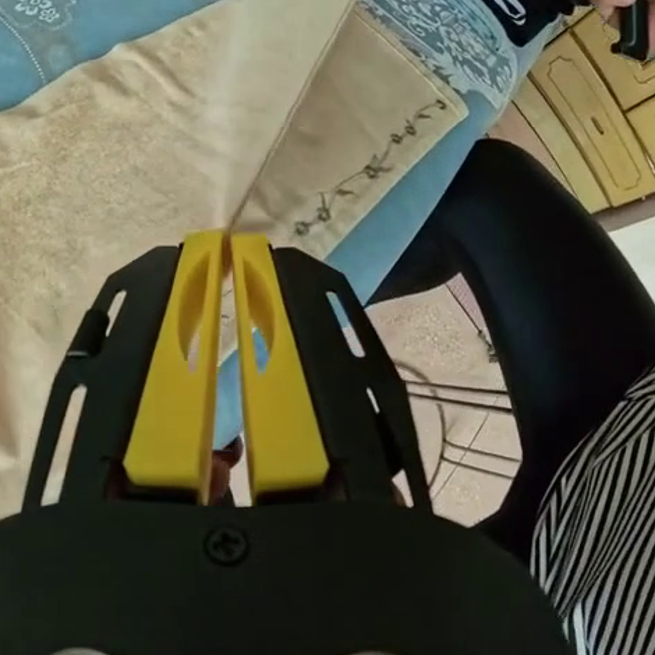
Where along the depth axis is the spot at pixel (475, 321), counting from the camera? Answer in a sentence. -> The spot at pixel (475, 321) has a depth from the camera of 1.555 m.
When you look at this picture and think about how far things are from the camera, which would you say is nearer, the spot at pixel (441, 187) or the spot at pixel (84, 287)? Answer in a sentence. -> Of the spot at pixel (441, 187) and the spot at pixel (84, 287), the one in front from the camera's view is the spot at pixel (84, 287).
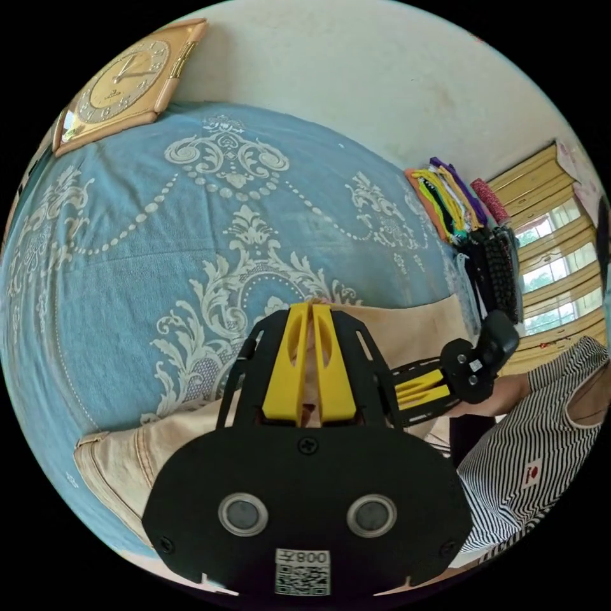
Where along the depth axis is the spot at pixel (176, 187), counting from the camera? Answer in a sentence. -> The spot at pixel (176, 187) has a depth from the camera of 0.239 m.
When you look at this picture and think about how far things are from the camera, which would you say is nearer, the spot at pixel (233, 455) or the spot at pixel (256, 170)? Answer in a sentence. -> Of the spot at pixel (233, 455) and the spot at pixel (256, 170), the one in front from the camera's view is the spot at pixel (233, 455).
